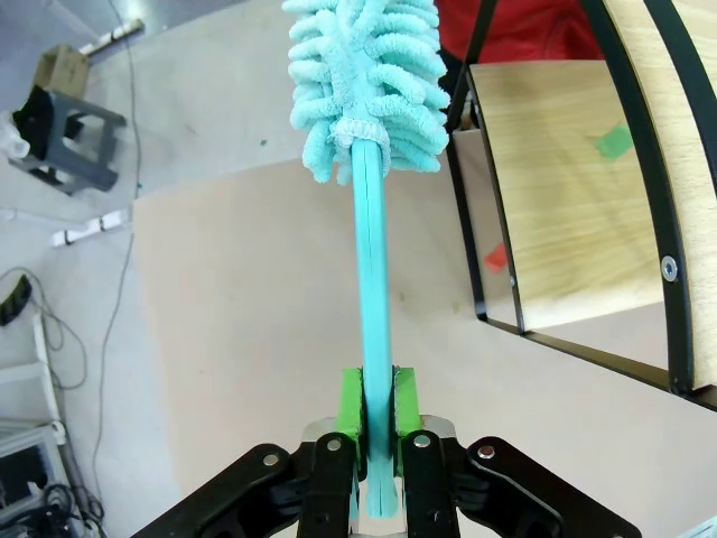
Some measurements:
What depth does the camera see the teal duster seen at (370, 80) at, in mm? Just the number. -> 132
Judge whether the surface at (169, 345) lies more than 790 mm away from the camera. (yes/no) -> no
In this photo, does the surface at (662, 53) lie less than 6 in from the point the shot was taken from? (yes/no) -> yes
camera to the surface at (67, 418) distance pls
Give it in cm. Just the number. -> 139.4
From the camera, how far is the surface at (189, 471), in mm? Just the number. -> 443
